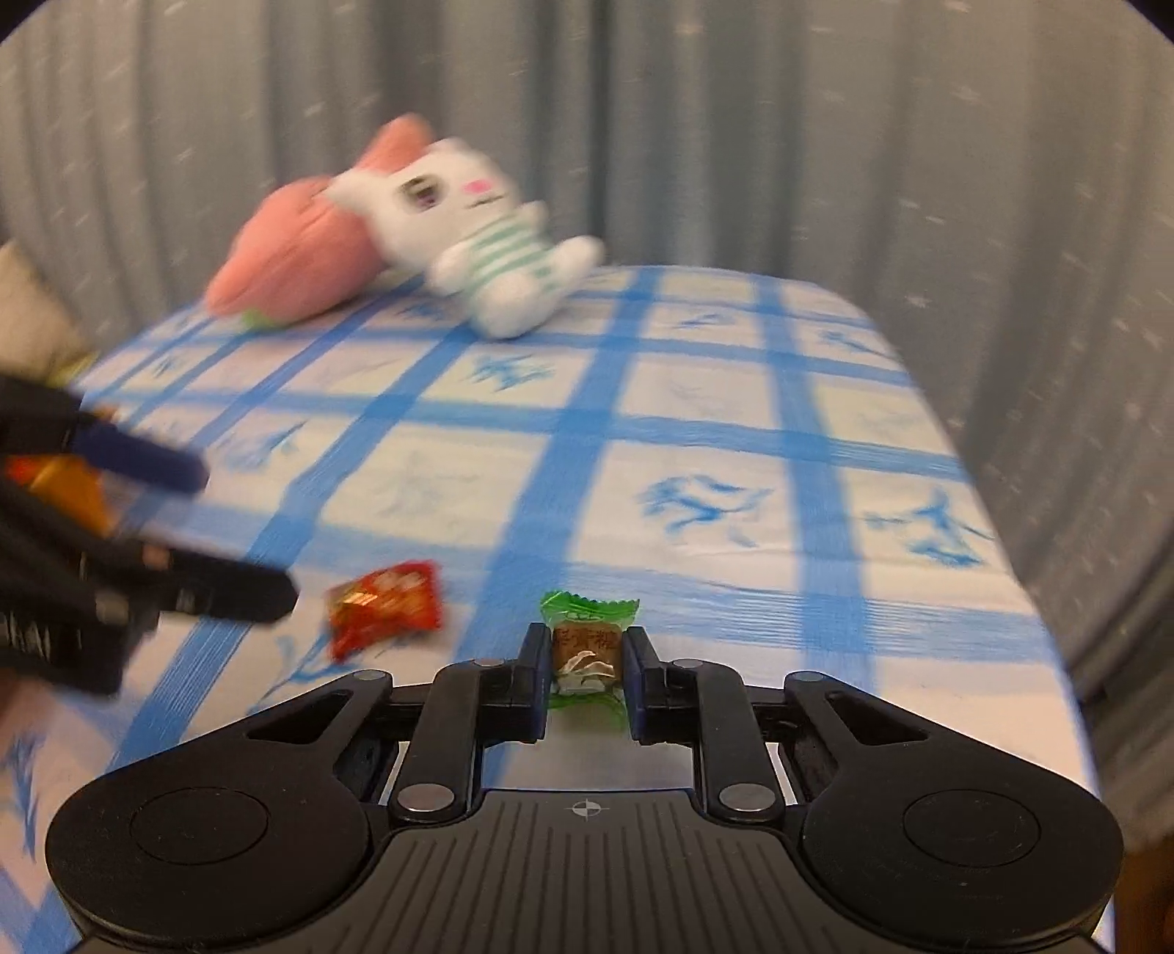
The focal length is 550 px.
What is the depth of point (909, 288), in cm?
52.5
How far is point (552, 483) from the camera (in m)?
0.248
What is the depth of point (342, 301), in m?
0.452
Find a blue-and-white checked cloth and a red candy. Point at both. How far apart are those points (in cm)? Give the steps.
Blue-and-white checked cloth: pixel (719, 448), depth ≈ 26.7 cm
Red candy: pixel (397, 601), depth ≈ 18.1 cm
Gap in the image plane ≈ 14.5 cm
Depth gap = 26.7 - 18.1 = 8.6 cm
Distance = √(gap in the image plane² + depth gap²) = √(14.5² + 8.6²) = 16.9 cm
